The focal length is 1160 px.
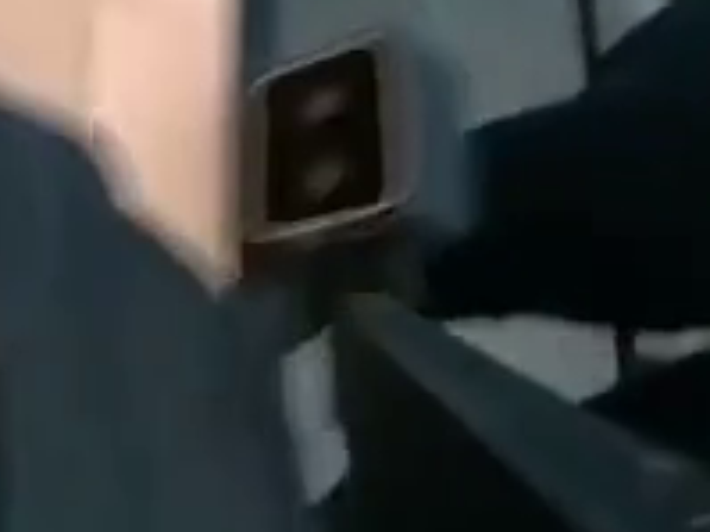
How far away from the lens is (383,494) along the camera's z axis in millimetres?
100

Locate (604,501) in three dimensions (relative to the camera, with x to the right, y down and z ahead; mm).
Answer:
(14, 13, 74)

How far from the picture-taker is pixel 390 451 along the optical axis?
0.321 feet

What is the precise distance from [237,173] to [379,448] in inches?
7.63

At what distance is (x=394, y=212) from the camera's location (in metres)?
0.27

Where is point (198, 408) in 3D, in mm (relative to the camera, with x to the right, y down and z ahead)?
(-31, 28, 227)

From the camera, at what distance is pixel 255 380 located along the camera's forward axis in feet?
0.82

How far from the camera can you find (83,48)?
0.26 metres

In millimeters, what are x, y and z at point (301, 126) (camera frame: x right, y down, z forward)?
(-13, -33, 282)

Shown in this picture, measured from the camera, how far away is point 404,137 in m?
0.27

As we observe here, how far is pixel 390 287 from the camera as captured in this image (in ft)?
0.90

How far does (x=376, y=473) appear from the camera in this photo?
0.10m

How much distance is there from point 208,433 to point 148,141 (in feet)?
0.25

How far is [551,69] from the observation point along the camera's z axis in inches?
84.89
